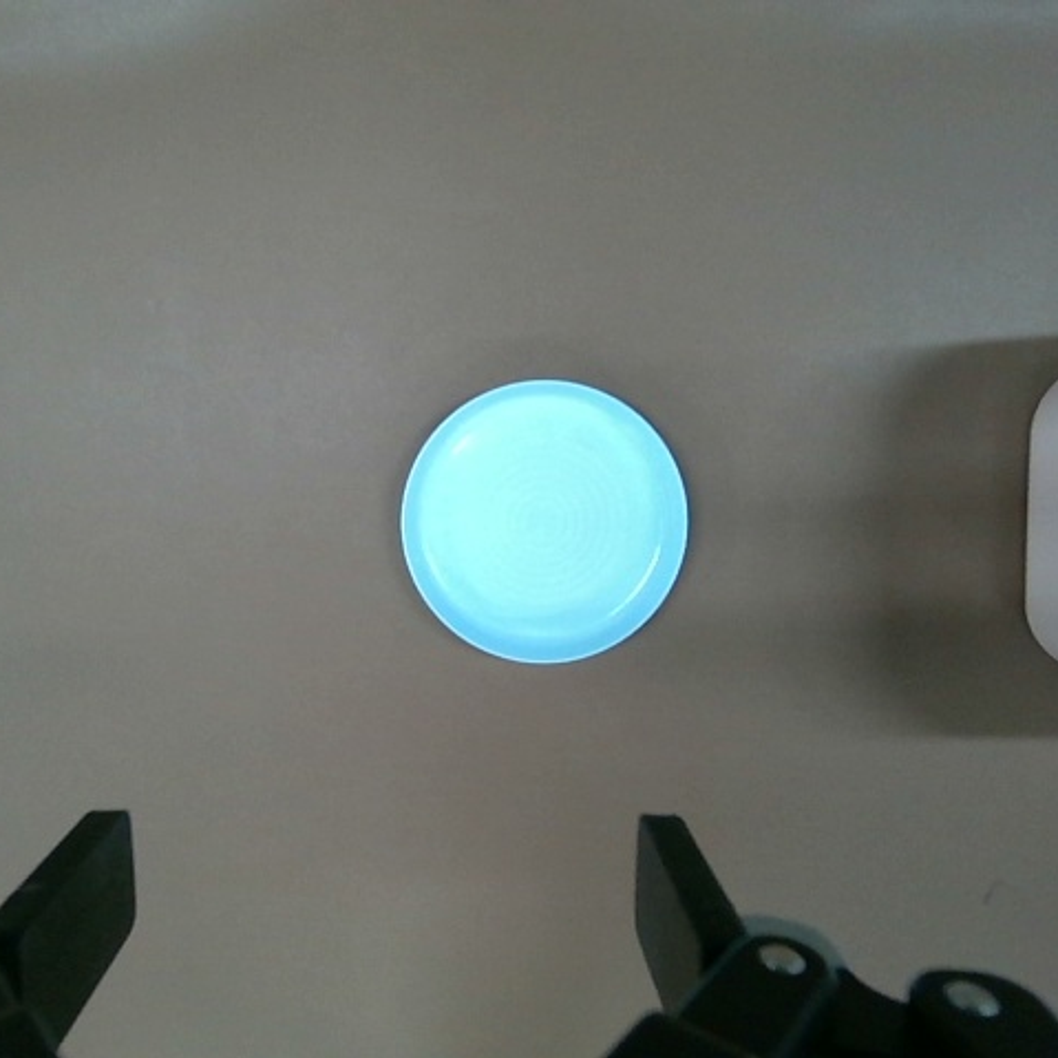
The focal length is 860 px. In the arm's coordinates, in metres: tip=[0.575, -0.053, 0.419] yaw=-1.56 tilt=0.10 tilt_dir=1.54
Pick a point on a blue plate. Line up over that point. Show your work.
Blue plate: at (546, 495)
Spot straight below the gripper: (486, 578)
Gap right in the picture ≈ 0.041 m
Gap up in the picture ≈ 0.056 m
Picture right, in the arm's axes = (cos(yaw), sin(yaw)) = (cos(-1.56), sin(-1.56)) = (0.011, -1.000)
Picture up, in the arm's axes = (-sin(yaw), cos(yaw)) = (1.000, 0.011)
Move = gap right × picture right + gap up × picture up = 0.041 × (0.011, -1.000) + 0.056 × (1.000, 0.011) = (0.056, -0.040) m
New position = tip + move = (0.575, -0.053) + (0.056, -0.040) = (0.631, -0.093) m
Distance to move = √(0.056² + (-0.040)²) = 0.069 m
Lined up already (within 0.02 m)? 0.069 ≥ 0.02, so no
